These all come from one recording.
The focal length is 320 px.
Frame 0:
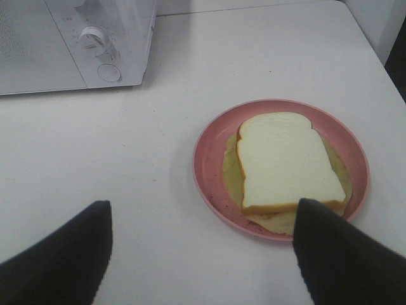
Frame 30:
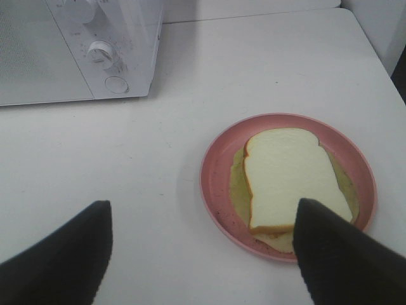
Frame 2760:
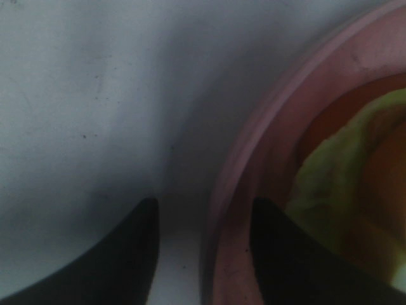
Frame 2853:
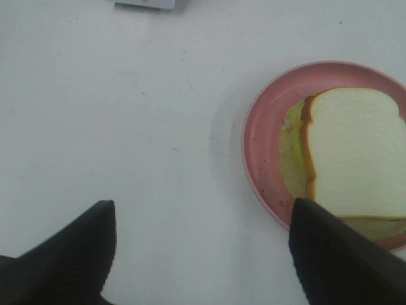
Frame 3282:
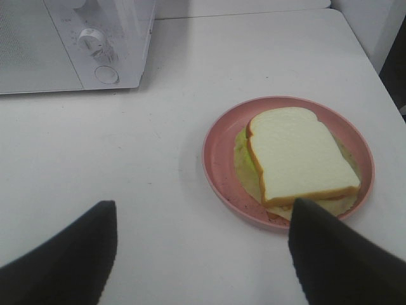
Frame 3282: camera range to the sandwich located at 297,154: 37.7 cm.
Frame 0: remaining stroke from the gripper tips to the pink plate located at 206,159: 28.9 cm.
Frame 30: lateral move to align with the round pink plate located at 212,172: Right 1.9 cm.
